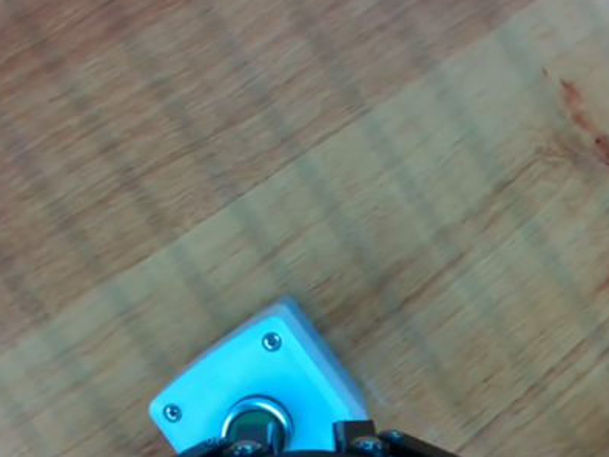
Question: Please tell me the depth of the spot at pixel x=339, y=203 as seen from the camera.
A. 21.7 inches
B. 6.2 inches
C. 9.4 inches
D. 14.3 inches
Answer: D. 14.3 inches

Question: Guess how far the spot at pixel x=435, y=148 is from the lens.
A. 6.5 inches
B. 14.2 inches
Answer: B. 14.2 inches

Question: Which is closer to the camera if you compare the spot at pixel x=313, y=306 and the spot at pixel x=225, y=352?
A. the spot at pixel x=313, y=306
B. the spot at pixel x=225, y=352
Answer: B. the spot at pixel x=225, y=352

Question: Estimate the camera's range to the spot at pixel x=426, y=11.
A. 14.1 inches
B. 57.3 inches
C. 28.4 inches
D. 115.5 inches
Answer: A. 14.1 inches

